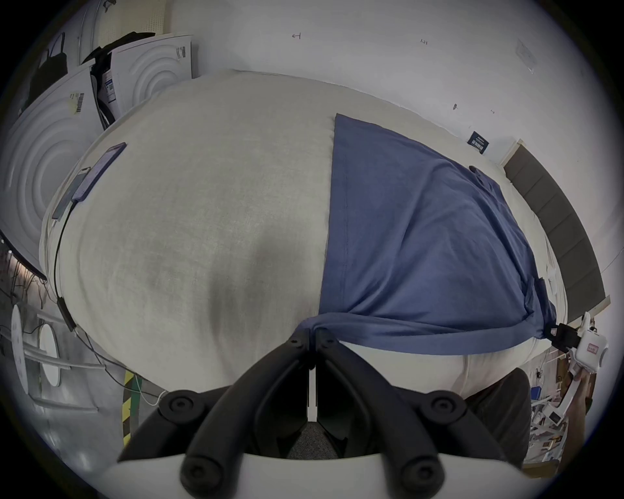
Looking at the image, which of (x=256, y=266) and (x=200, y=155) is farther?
(x=200, y=155)

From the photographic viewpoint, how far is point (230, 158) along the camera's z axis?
0.734 feet

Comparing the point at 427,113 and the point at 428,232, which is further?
the point at 427,113

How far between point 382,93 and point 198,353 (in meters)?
1.265

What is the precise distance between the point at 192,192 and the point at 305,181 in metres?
0.142

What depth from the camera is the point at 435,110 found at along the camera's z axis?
2.400ft

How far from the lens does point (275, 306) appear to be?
15.3 centimetres

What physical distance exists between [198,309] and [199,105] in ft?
1.604

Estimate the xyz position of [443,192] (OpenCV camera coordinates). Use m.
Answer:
(0.243, -0.107, 0.278)

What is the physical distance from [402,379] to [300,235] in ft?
0.613

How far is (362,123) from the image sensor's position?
36.3 cm

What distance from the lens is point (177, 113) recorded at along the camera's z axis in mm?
286

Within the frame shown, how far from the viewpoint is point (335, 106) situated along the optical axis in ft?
1.338

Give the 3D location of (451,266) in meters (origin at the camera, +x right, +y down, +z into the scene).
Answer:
(0.188, 0.022, 0.202)

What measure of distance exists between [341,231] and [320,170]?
101 millimetres

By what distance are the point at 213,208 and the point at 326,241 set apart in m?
0.129

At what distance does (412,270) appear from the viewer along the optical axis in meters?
0.188

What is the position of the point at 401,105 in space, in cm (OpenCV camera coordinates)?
(52.0, -84.3, 77.3)

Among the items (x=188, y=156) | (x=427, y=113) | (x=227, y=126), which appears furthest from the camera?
(x=427, y=113)

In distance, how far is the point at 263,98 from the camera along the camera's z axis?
361mm

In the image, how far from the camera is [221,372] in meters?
0.123

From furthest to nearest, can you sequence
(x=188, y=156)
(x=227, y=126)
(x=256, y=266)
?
1. (x=227, y=126)
2. (x=188, y=156)
3. (x=256, y=266)

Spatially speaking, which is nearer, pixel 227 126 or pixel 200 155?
pixel 200 155
